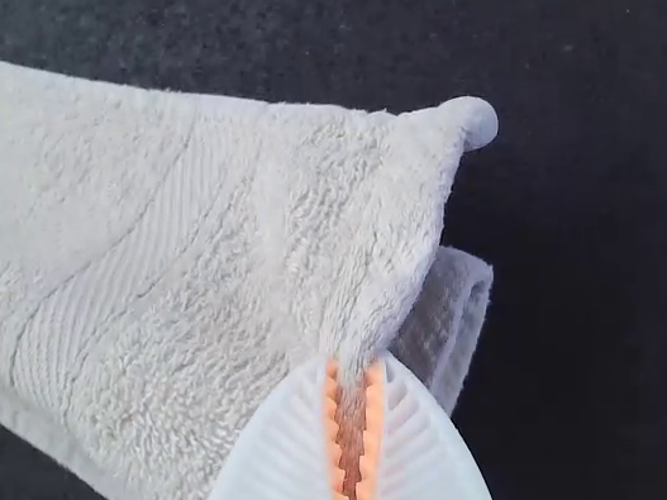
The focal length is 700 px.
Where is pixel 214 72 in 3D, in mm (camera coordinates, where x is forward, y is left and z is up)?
(192, 34, 51)

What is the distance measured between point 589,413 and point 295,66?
0.118 m

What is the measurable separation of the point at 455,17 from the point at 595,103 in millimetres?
44

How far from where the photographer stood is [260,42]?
0.619 ft

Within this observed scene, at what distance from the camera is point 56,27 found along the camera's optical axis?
21.6 centimetres

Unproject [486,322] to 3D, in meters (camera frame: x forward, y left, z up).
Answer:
(0.160, -0.036, -0.017)

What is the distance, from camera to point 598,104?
0.518 feet

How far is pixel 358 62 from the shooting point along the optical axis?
0.589ft

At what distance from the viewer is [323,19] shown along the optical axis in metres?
0.185

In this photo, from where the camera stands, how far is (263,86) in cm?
18.6

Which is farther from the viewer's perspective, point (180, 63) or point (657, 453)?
point (180, 63)

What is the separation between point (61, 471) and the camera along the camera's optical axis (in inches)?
7.57

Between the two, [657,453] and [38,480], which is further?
[38,480]

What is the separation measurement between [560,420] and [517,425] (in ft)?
0.034

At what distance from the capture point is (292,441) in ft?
0.382

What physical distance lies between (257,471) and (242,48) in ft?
0.407

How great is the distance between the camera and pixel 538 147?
0.529 ft

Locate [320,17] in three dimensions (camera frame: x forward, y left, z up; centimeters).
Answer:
(18.5, 0.4, 6.5)

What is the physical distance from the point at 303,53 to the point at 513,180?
0.220 ft
